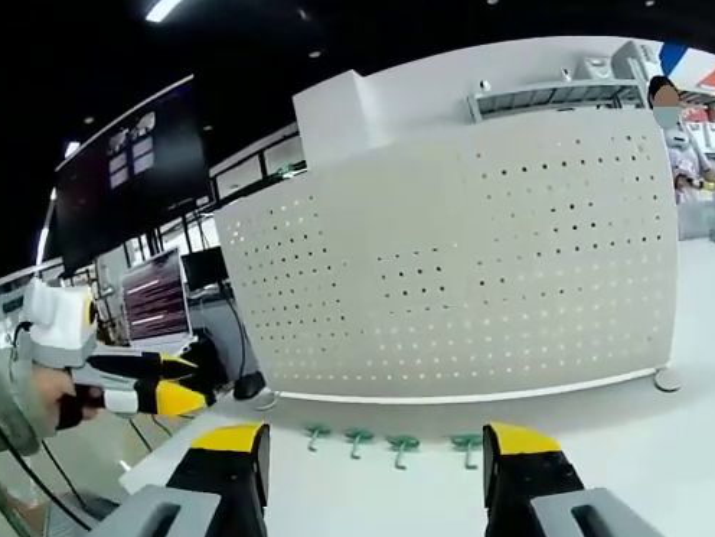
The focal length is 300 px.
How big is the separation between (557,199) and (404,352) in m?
0.291

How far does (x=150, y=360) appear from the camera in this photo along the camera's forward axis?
0.855 feet

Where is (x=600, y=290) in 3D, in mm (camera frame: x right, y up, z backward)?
(304, -24, -293)

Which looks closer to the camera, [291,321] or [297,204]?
[297,204]

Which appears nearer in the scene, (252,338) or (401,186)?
(401,186)

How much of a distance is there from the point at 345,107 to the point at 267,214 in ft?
8.607

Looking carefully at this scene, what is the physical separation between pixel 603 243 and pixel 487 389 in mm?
255

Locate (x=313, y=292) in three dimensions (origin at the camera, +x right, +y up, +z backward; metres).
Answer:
(-0.067, -0.036, -0.458)

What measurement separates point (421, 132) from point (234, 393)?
2.693 meters

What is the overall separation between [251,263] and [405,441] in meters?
0.367

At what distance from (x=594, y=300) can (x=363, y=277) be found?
0.315m

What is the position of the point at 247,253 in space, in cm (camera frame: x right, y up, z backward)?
(-18.9, 2.7, -50.0)

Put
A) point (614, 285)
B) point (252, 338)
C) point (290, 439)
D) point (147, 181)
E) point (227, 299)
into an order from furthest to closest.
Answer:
1. point (227, 299)
2. point (147, 181)
3. point (252, 338)
4. point (290, 439)
5. point (614, 285)

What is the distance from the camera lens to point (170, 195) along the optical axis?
605 mm

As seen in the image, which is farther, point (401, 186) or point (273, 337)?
point (273, 337)

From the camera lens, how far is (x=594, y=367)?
0.312m

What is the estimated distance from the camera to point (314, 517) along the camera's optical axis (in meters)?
0.250

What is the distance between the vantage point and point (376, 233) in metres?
0.396

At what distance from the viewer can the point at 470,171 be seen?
0.331 m

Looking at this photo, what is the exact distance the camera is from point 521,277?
33.5 centimetres

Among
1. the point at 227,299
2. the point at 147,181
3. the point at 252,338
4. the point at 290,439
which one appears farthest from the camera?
the point at 227,299

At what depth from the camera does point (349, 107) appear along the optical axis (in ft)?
8.607

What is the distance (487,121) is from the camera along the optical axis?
0.308 meters
